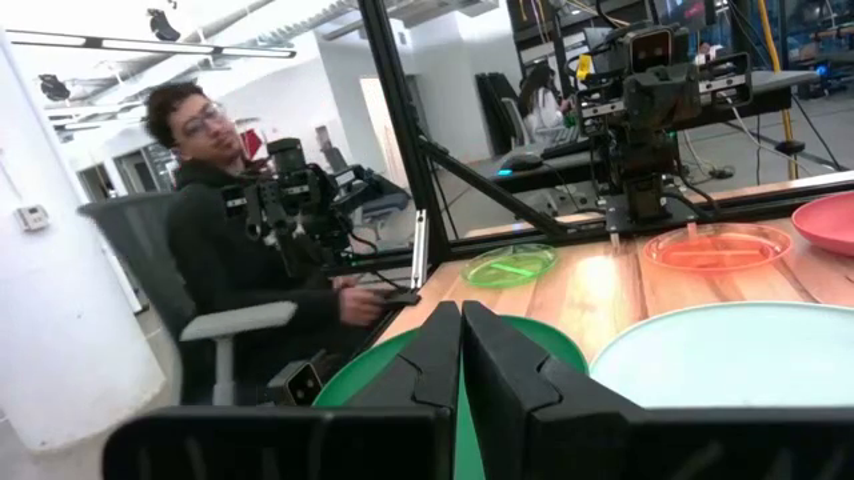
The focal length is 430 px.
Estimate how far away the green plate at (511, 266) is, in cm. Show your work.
True size ≈ 15.6 cm
Opposite edges: (462, 276), (557, 256)
Size in the image = √((557 - 462)² + (276 - 256)²) = 97 px
Distance = focal length · true size / size in the image = 430 · 15.6 / 97 = 69.2 cm
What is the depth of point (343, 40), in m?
4.237
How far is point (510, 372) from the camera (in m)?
0.069
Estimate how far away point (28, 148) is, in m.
1.521
